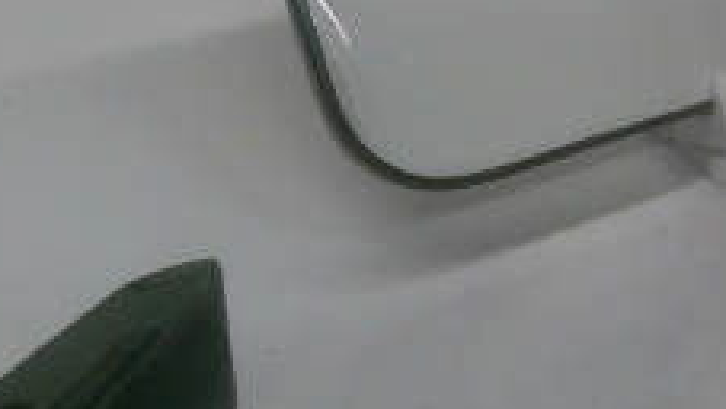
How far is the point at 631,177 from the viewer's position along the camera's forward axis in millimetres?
223

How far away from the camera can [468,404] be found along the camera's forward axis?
0.547ft

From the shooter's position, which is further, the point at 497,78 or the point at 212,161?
the point at 212,161

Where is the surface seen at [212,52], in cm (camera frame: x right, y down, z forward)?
(-5.7, -5.9, 29.0)

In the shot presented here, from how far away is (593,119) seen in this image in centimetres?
19.5

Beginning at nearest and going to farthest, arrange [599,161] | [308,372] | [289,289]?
[308,372] < [289,289] < [599,161]

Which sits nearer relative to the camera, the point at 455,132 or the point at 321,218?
the point at 455,132

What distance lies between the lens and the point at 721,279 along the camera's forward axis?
18.9 cm

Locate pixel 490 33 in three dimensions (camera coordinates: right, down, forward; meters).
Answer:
(0.035, -0.046, 0.189)

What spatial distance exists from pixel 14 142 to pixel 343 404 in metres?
0.155

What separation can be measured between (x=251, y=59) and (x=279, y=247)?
0.342 ft

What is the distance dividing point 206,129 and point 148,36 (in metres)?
0.069

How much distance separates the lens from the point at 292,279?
0.661 feet

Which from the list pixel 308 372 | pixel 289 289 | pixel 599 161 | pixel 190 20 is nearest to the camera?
pixel 308 372

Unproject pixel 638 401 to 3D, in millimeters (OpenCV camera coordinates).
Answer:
(69, 49, 163)

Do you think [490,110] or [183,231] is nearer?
[490,110]

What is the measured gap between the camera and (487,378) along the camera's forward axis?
17.2cm

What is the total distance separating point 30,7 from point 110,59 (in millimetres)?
57

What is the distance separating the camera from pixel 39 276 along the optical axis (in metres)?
0.209

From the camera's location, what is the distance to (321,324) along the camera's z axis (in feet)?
0.619

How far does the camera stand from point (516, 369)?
173 millimetres

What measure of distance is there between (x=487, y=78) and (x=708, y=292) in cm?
8.8
